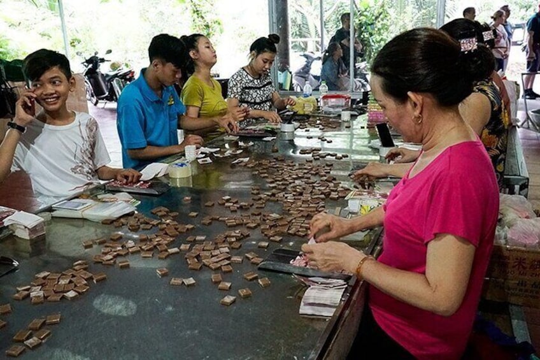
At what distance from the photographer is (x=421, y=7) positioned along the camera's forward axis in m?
7.26

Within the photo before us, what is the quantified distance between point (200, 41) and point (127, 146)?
4.46 ft

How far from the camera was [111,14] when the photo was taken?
12.5m

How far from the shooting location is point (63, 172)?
8.13 ft

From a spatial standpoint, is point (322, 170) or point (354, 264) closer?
point (354, 264)

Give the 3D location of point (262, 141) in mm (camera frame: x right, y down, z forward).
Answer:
(-61, -300, 3490)

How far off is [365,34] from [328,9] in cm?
85

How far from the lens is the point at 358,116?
445cm

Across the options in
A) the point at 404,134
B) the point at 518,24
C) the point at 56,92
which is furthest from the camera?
the point at 518,24

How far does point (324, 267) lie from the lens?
4.51 ft

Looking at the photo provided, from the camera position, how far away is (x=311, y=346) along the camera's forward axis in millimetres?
1130

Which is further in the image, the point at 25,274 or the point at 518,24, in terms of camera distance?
the point at 518,24

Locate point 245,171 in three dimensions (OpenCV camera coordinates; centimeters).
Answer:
(-15, -5, 268)

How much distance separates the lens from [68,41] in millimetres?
9375

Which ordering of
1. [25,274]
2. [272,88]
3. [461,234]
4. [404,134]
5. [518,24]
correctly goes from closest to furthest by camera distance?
[461,234] < [404,134] < [25,274] < [272,88] < [518,24]

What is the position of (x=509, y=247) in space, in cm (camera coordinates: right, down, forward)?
(117, 33, 221)

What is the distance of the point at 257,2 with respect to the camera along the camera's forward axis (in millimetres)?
8609

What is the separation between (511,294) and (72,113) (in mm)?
2552

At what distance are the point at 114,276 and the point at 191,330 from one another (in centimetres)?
45

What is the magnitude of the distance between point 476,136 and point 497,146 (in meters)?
1.51

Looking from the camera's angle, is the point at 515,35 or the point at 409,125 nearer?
the point at 409,125

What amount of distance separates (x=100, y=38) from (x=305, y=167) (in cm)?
1179

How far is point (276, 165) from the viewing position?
9.09 feet
